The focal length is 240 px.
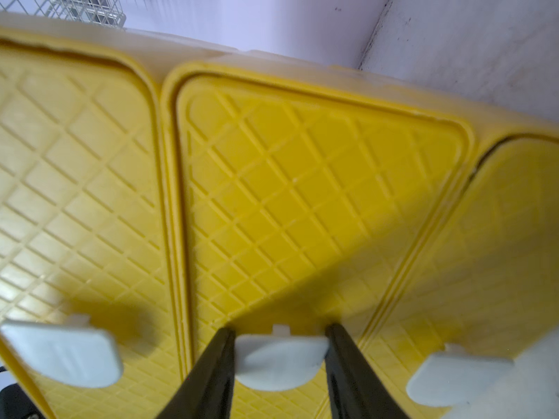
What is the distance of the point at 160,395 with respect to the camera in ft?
0.383

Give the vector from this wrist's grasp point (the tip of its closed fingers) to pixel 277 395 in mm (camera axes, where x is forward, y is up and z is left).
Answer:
(21, -36, 1)

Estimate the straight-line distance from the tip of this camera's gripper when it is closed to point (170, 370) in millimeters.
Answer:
54

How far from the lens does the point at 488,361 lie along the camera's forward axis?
0.101 meters

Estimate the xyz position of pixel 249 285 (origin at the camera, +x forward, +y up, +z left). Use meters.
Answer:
(0.083, -0.025, 0.010)

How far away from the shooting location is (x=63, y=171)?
0.062m

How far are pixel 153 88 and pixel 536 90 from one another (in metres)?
0.170

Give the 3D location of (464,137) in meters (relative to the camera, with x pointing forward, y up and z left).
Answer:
(0.060, 0.017, -0.048)

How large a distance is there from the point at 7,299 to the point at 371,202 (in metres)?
0.130

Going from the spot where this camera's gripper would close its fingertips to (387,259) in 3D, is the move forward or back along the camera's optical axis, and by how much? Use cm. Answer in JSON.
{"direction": "back", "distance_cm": 1.8}

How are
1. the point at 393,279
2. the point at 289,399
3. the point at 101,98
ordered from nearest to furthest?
the point at 101,98 < the point at 393,279 < the point at 289,399

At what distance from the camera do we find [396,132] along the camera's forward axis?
59 millimetres

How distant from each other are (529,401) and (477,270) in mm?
77

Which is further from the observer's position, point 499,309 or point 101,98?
point 499,309

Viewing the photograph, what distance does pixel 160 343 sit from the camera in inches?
3.83

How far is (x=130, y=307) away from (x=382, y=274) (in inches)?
3.62

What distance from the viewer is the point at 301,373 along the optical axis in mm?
90

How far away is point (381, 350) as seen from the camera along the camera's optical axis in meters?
0.102

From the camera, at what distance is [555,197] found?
2.71 inches

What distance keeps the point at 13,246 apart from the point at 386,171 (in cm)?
11.5

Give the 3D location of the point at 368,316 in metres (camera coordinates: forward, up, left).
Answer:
(0.091, -0.038, -0.034)

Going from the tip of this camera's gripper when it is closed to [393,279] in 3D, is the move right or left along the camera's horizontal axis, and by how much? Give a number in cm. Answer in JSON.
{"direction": "right", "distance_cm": 4.0}

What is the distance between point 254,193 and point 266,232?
0.013m

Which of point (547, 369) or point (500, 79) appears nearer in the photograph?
point (547, 369)

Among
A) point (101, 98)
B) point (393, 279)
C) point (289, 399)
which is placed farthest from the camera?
point (289, 399)

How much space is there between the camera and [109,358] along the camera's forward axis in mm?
86

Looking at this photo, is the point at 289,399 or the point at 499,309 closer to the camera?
the point at 499,309
